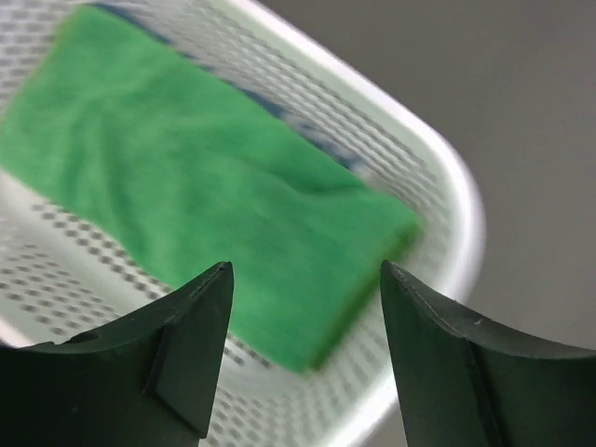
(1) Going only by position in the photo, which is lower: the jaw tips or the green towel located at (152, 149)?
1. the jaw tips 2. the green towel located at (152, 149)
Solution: 1.
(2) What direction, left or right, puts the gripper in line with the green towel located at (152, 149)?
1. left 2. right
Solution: 1.
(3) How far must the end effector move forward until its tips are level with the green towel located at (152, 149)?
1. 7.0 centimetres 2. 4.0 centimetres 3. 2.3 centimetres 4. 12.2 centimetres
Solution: 4.
